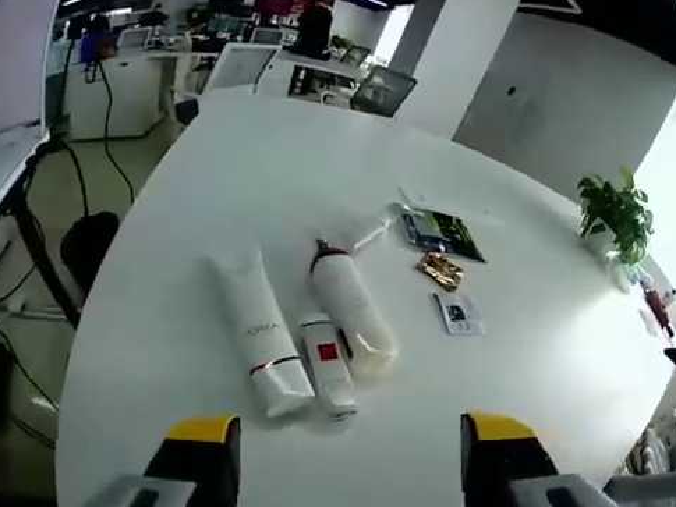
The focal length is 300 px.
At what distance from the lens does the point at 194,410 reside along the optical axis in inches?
7.36

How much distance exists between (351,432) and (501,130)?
11.894 ft

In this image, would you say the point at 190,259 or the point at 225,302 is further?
the point at 190,259

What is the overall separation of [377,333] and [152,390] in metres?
0.200

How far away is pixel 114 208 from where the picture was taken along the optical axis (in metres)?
1.346

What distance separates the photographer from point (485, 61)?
87.87 inches

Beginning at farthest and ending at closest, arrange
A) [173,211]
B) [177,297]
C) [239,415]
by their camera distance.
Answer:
1. [173,211]
2. [177,297]
3. [239,415]

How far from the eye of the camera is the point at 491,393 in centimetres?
26.6

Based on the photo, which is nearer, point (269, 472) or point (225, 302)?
point (269, 472)

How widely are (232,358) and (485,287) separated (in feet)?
1.196

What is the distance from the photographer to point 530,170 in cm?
250.5

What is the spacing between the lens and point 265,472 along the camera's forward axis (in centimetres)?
16.7

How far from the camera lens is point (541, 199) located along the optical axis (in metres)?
0.982

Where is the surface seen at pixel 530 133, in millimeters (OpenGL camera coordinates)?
(2015, 1360, -2470)

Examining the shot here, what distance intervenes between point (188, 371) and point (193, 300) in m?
0.075

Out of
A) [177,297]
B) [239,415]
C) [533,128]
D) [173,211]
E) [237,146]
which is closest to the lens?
[239,415]

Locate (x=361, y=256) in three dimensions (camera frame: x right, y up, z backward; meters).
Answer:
(0.030, -0.004, -0.375)

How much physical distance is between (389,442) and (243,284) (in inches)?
7.67

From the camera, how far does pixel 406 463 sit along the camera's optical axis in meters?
0.195

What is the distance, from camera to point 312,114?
798 millimetres

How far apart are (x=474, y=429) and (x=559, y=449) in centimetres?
31.4

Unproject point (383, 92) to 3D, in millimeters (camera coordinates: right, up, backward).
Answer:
(324, 1215, -1953)

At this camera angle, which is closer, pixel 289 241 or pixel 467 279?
pixel 289 241
